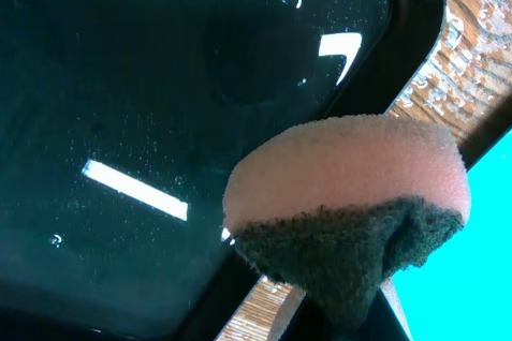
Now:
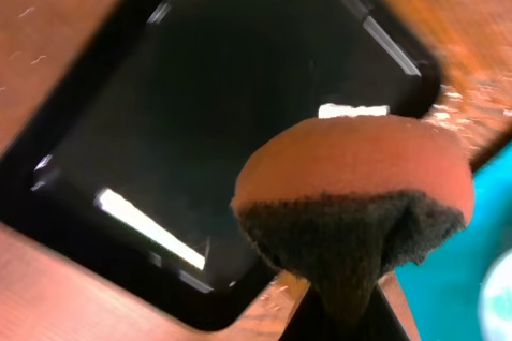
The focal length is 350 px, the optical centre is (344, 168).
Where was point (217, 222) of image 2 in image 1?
[123, 263]
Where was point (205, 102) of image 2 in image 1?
[30, 96]
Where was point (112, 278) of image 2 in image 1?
out of view
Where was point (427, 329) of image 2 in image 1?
[438, 328]
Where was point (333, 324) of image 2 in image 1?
on the gripper
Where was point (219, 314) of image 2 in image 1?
out of view
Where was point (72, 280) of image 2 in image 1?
out of view
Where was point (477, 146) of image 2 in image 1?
[492, 95]
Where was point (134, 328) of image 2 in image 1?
out of view
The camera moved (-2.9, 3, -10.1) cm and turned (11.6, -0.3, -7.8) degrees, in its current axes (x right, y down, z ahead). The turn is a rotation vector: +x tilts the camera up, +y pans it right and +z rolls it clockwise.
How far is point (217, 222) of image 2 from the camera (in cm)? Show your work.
Same point in image 1: (123, 263)
Lens distortion: small
Corrected for the turn = (123, 263) rotated by (-11.6, 0.3, 7.8) degrees = (93, 310)
Parallax in x = 93 - 217 = -124 px
Pixels from centre = 93 - 344 = -251 px
Depth = (focal length * move right - pixels from centre * move ahead) / parallax = (350 * (-2.9) - (-251) * (-10.1)) / (-124) = (-1015 - 2535.1) / (-124) = -3550.1 / (-124) = 28.6 cm
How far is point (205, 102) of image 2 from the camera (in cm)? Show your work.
Same point in image 1: (30, 96)
Lens distortion: small
Corrected for the turn = (30, 96) rotated by (-11.6, 0.3, 7.8) degrees = (51, 128)
Parallax in x = 51 - 205 = -154 px
Pixels from centre = 51 - 344 = -293 px
Depth = (focal length * move right - pixels from centre * move ahead) / parallax = (350 * (-2.9) - (-293) * (-10.1)) / (-154) = (-1015 - 2959.3) / (-154) = -3974.3 / (-154) = 25.8 cm
